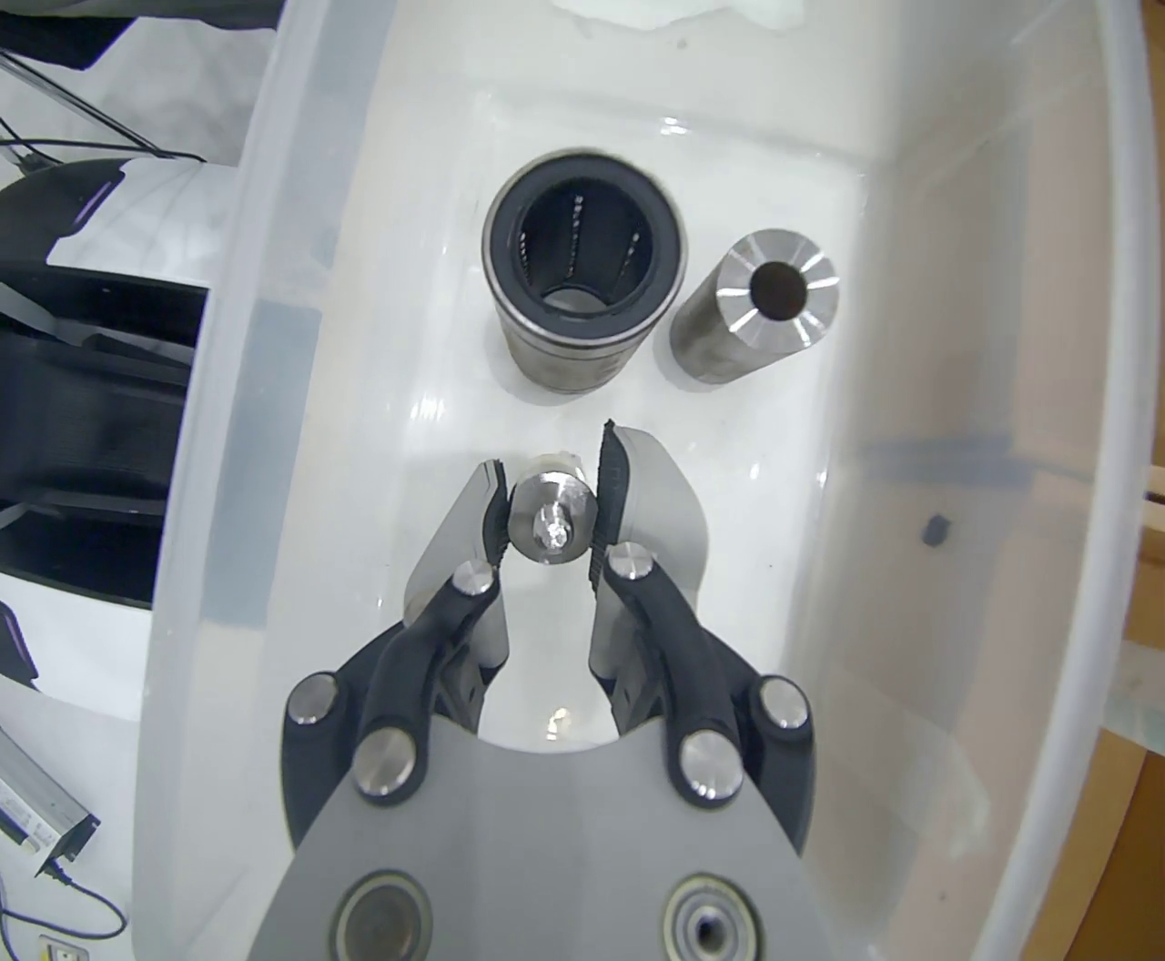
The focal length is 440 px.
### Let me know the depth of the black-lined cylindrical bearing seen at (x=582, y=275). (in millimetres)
155 mm

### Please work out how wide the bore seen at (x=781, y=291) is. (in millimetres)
17 mm

